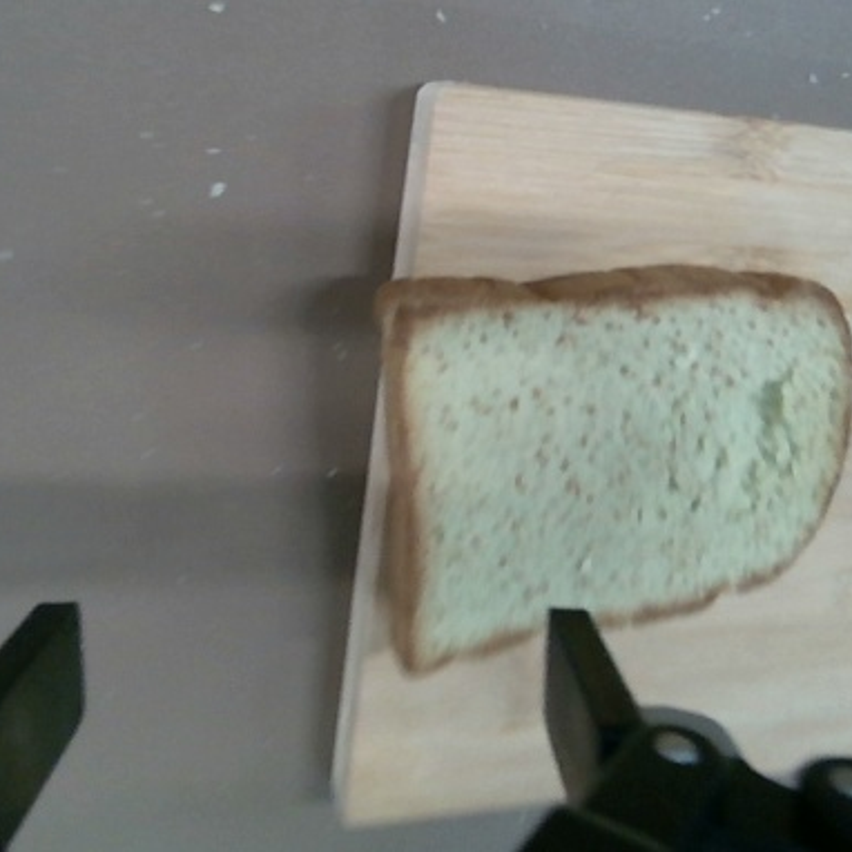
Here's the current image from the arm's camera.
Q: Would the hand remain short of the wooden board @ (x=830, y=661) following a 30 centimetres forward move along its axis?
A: nope
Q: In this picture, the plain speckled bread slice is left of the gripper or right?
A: right
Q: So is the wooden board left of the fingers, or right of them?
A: right
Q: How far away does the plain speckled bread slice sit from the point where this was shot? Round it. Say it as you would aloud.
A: twenty-four centimetres
